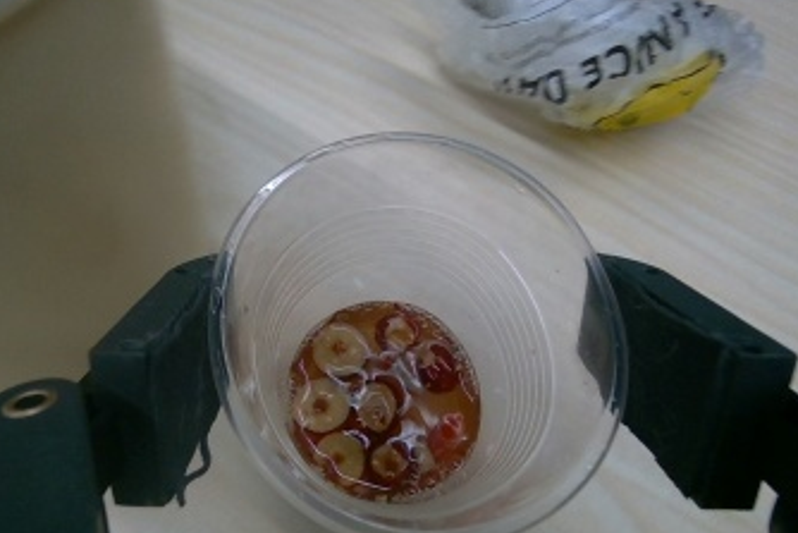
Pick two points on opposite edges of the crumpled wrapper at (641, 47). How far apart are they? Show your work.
True size ≈ 13.3 cm
Opposite edges: (436, 47), (763, 47)
Size in the image = 763 − 436 = 327 px
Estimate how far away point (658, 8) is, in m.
0.19
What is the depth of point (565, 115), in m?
0.20
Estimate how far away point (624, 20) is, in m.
0.18
